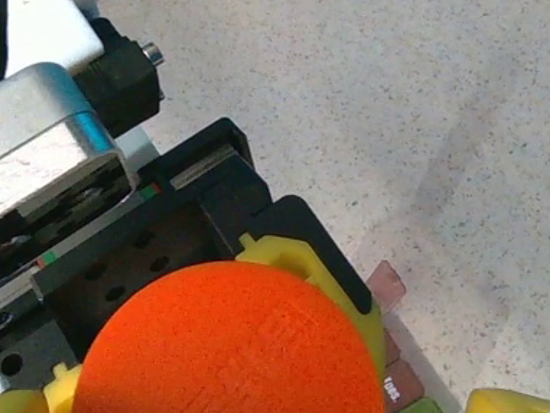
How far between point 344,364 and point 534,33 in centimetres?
49.4

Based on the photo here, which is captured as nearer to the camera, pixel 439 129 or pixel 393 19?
pixel 439 129

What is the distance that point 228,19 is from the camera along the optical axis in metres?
0.59

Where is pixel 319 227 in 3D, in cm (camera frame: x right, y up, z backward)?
(1.2, -0.6, -15.9)

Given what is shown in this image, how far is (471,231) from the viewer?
1.449 ft

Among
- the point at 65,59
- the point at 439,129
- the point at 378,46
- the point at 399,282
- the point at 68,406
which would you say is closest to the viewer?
the point at 65,59

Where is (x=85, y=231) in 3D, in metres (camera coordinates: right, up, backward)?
(-0.055, -0.007, -0.160)

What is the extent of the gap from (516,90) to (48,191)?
1.513 feet

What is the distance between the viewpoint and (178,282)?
0.10 m

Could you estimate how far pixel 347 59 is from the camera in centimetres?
53.5

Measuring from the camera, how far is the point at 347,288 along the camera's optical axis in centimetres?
15.4

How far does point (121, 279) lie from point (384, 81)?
1.320ft

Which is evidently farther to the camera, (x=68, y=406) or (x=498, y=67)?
(x=498, y=67)

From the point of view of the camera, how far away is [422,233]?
0.45 meters

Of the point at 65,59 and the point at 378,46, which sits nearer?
the point at 65,59

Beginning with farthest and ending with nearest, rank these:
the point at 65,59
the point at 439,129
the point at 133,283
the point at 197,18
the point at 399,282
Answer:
the point at 197,18 > the point at 439,129 > the point at 399,282 > the point at 133,283 > the point at 65,59

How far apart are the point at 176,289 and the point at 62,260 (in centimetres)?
7.4

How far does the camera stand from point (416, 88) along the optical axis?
1.657ft

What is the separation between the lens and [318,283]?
153mm

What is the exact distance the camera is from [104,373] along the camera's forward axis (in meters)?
0.09

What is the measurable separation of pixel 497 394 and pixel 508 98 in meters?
0.44

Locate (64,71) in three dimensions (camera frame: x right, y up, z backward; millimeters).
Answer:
(-41, 26, -109)

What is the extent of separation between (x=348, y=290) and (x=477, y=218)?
1.057 ft
